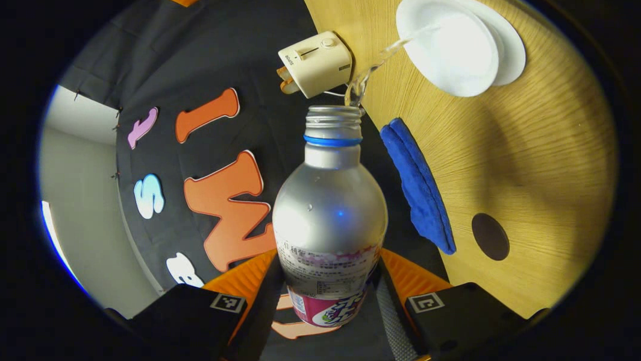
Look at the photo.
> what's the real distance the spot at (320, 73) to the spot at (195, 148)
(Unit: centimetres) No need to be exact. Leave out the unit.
54
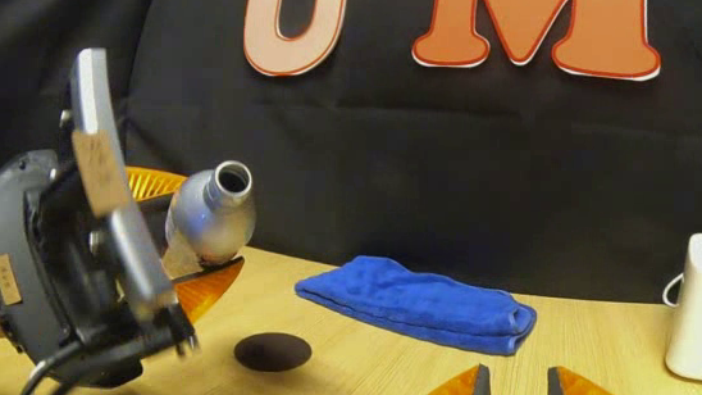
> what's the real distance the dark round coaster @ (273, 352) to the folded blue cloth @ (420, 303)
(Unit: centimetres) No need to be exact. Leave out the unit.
23
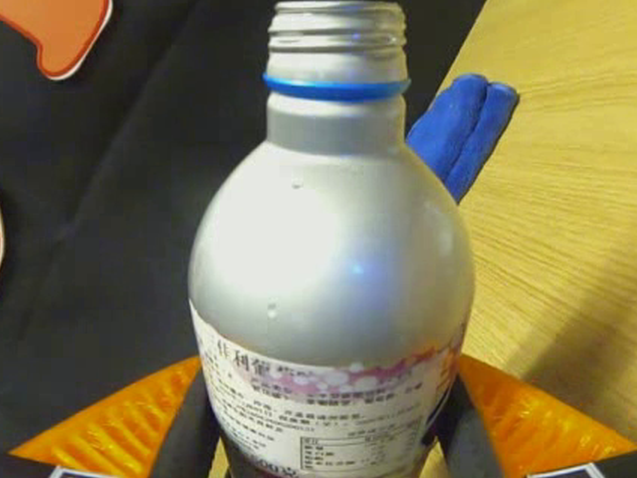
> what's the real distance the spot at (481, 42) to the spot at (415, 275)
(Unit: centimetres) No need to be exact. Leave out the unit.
50
